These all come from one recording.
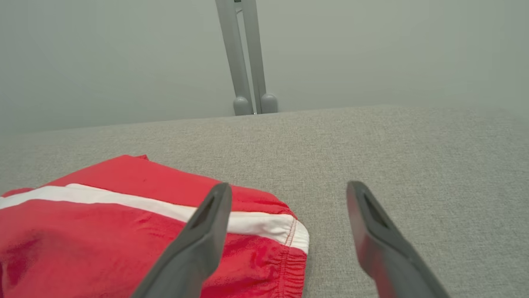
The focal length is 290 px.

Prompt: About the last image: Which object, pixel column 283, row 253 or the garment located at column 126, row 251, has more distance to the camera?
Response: pixel column 283, row 253

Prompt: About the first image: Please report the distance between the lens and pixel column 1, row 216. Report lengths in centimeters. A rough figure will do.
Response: 21cm

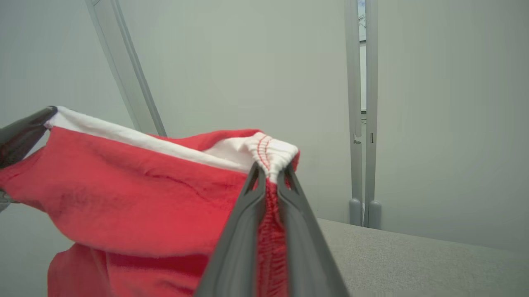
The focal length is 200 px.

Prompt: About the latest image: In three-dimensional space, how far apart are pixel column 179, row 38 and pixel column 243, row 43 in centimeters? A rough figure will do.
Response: 32cm

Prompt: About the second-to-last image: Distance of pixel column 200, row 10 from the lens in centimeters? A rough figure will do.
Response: 61cm

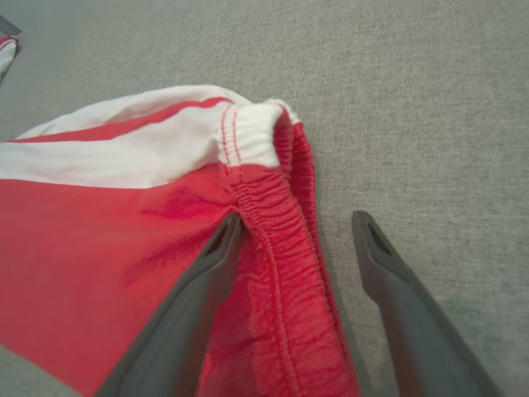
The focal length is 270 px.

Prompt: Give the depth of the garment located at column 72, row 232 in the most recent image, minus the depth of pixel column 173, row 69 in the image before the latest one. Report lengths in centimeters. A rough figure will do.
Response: -75cm

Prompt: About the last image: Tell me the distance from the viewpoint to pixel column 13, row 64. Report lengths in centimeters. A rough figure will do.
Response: 34cm

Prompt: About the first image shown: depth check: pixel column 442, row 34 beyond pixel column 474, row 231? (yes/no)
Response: yes

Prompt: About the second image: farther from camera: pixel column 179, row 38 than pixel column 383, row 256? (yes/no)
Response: yes

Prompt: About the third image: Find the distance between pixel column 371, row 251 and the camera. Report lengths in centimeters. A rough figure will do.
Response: 8cm

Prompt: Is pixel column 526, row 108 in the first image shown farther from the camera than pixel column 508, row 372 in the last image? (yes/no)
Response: yes

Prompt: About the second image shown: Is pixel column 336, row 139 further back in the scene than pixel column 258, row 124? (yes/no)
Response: no

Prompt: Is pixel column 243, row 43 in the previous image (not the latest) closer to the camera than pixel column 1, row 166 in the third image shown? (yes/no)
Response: no

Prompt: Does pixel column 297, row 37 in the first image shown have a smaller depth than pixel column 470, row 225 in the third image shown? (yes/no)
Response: no

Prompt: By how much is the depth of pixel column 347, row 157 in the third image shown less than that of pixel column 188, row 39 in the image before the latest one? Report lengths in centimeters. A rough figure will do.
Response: 70cm

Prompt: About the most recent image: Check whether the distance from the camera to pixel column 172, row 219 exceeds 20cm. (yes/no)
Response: no

